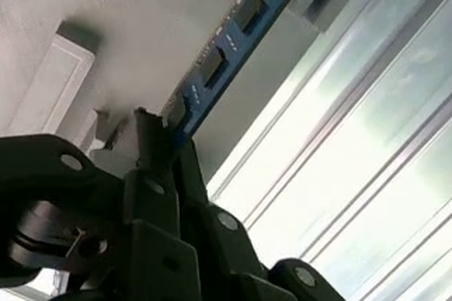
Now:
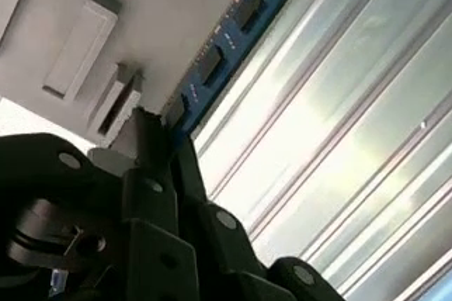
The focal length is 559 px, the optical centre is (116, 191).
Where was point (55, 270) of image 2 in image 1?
moved
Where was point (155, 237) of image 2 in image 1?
on the gripper
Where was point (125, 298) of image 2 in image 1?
on the gripper
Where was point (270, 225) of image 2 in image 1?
hidden
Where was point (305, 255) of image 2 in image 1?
out of view
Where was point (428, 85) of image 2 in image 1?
out of view
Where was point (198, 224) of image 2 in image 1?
on the gripper
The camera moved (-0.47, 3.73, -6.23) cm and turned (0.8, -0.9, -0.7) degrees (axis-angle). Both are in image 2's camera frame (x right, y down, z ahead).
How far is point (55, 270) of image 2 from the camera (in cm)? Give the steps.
Match in image 1: it moved, so can't triangulate
Depth by eye ≈ 11.5 cm
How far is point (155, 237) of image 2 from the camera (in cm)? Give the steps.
Match in image 1: it moves with the camera, so can't triangulate
Depth by eye ≈ 10.1 cm
